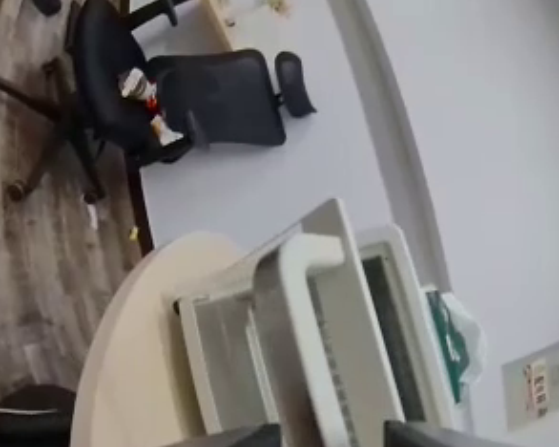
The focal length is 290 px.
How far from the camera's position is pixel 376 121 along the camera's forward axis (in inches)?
55.29

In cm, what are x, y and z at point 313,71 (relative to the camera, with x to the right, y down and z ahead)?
(15.5, -80.2, 148.6)

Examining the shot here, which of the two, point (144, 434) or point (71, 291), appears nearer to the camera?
point (144, 434)

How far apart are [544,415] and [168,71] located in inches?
100.46

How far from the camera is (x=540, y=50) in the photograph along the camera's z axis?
3.971ft

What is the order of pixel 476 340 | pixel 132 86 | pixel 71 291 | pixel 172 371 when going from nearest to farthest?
1. pixel 172 371
2. pixel 476 340
3. pixel 132 86
4. pixel 71 291

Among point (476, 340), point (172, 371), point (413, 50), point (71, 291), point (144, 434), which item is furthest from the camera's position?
point (413, 50)

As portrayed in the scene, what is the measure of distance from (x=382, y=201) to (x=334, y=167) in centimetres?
28.3

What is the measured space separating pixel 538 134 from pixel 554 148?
0.382 feet

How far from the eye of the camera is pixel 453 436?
0.069m

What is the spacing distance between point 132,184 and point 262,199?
0.733 metres

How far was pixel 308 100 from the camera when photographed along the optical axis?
1412 millimetres

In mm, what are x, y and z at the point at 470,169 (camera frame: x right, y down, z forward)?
(865, -291, 1178)

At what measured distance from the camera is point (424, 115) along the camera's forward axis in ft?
4.086

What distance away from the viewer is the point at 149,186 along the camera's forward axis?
1530 millimetres

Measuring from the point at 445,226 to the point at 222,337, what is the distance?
1.169 metres

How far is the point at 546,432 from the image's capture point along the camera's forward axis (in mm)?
903

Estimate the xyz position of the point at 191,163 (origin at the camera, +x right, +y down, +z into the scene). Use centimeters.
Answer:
(-44.4, -30.9, 150.1)

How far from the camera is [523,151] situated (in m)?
1.150

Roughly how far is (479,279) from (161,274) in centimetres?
131.3

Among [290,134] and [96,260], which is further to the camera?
[290,134]

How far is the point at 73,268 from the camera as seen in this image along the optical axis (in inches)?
40.27

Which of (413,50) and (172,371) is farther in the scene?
(413,50)
